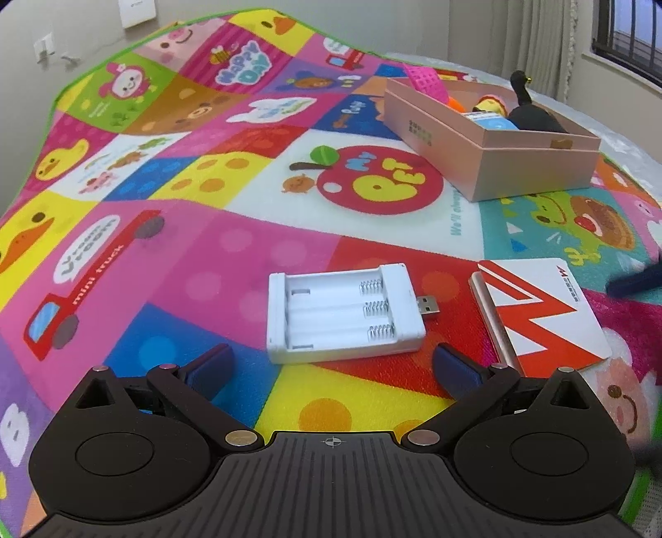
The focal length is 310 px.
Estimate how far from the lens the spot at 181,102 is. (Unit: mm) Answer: About 507 mm.
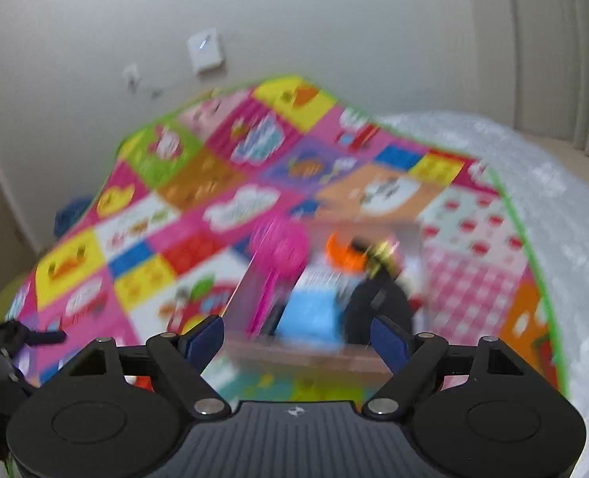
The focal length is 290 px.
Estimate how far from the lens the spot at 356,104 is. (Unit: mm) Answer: About 1153 mm.
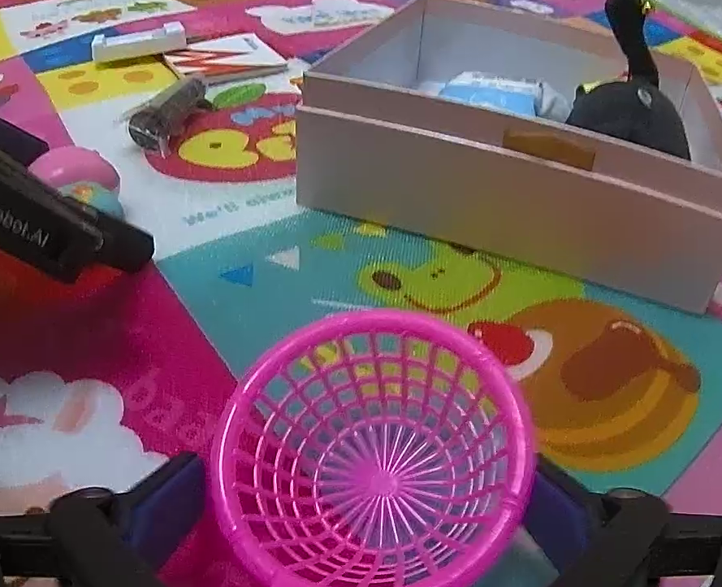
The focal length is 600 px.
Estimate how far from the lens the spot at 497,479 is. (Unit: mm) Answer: About 120 mm.
